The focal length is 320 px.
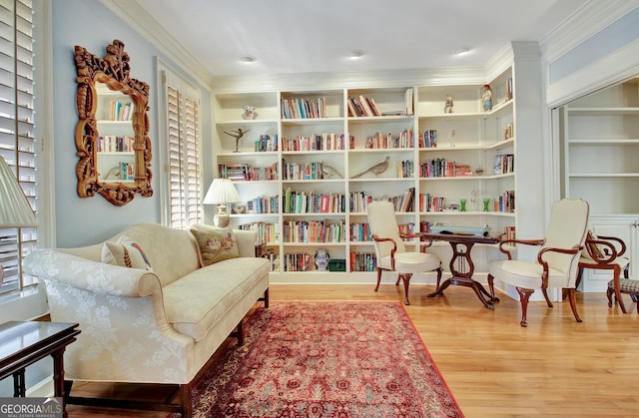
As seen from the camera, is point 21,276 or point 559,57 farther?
point 559,57

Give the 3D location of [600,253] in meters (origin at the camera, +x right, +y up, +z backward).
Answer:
(2.94, -0.47, -3.33)

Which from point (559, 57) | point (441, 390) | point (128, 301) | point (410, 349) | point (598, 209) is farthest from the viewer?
point (598, 209)

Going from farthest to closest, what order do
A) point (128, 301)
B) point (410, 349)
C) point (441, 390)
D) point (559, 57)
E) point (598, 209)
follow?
point (598, 209)
point (559, 57)
point (410, 349)
point (441, 390)
point (128, 301)

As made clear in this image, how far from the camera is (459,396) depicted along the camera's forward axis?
5.89 feet

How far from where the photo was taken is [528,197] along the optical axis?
350cm

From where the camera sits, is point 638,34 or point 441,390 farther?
point 638,34

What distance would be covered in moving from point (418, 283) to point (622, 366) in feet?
7.24

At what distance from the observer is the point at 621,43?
2.54 meters

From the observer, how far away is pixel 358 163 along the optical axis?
4.46 metres

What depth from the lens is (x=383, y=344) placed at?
2.44 metres

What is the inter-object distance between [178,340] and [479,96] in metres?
4.52

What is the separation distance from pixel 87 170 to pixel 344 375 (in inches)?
83.6

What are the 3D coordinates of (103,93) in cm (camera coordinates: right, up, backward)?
(-155, 83, -229)

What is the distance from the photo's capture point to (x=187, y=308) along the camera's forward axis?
1709 millimetres

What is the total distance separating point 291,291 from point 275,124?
7.50 ft

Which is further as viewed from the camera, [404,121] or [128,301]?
[404,121]

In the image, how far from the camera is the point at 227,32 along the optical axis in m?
3.06

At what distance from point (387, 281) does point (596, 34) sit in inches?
129

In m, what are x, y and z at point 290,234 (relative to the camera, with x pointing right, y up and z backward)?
(-0.40, -0.35, -4.29)

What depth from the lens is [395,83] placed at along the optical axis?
4.14 meters

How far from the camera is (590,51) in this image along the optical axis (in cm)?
286

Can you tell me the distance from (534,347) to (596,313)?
1.22m
